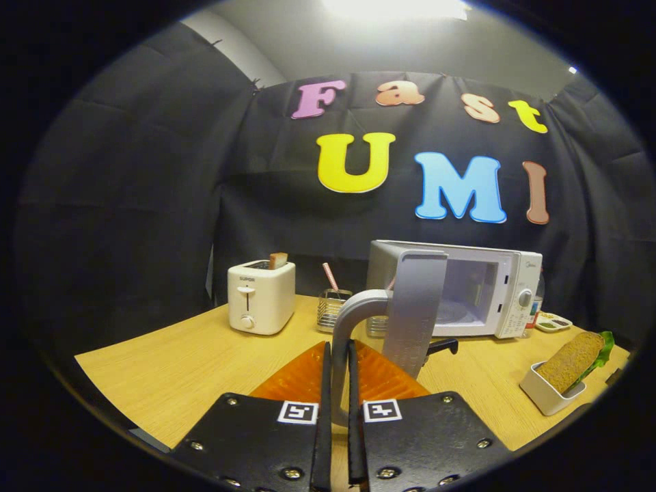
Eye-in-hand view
The distance separating the point at x=184, y=386 and the white toaster seen at x=260, y=295 is roughly 26 centimeters.
The scene depth at the point at x=469, y=395 is 22 centimeters.
From the viewpoint of this photo, the point at x=344, y=191 is 79 centimeters away.
Taking depth into account, the pink striped straw seen at x=331, y=277 and the curved grey door handle seen at x=353, y=311 are 47 centimeters apart.
The camera sees the curved grey door handle seen at x=353, y=311 at a depth of 13 centimeters.
The Euclidean distance from the wooden table seen at x=170, y=369 to the point at x=243, y=237 measures 70 centimeters.
How much farther the point at x=243, y=237 is than the wooden table seen at x=170, y=369 from the camera: 64 centimeters.
